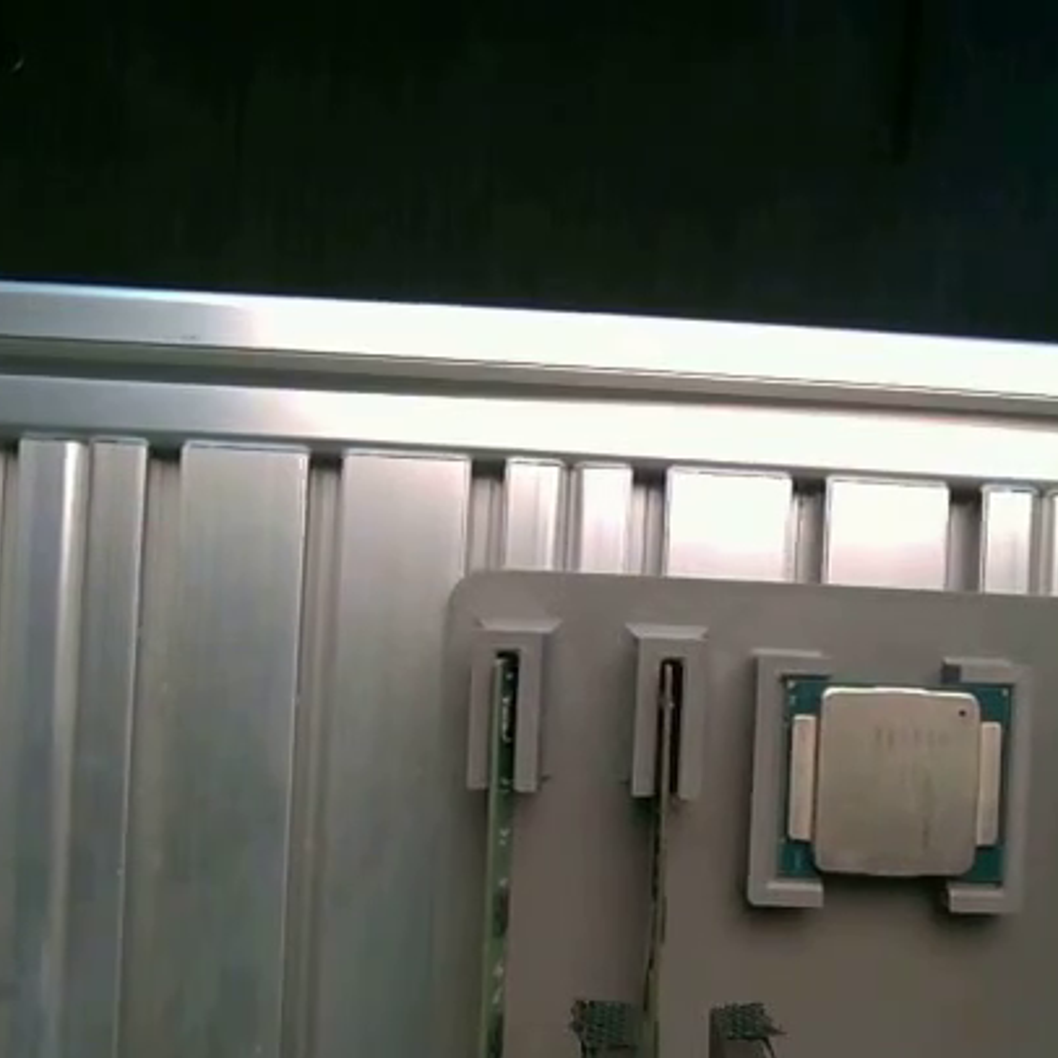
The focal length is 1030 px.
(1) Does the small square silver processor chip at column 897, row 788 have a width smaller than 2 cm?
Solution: No
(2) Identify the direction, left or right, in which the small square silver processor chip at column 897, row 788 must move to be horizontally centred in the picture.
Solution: Left
